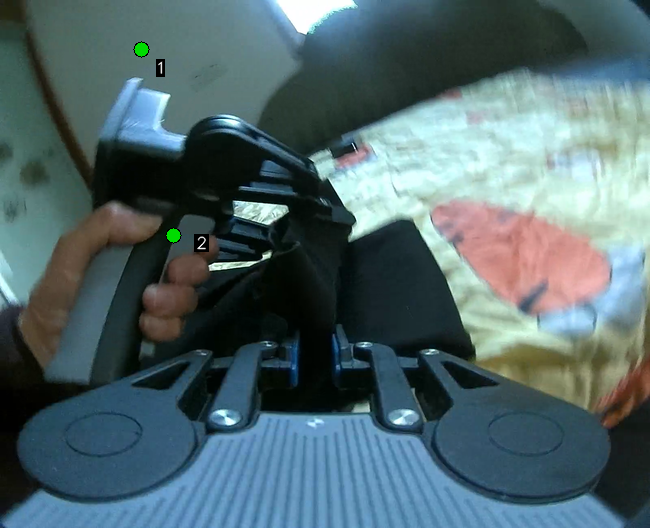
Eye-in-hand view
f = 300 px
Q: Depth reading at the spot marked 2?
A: 0.151m
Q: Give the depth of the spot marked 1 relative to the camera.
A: 0.984m
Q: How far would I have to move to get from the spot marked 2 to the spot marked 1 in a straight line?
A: 1.452m
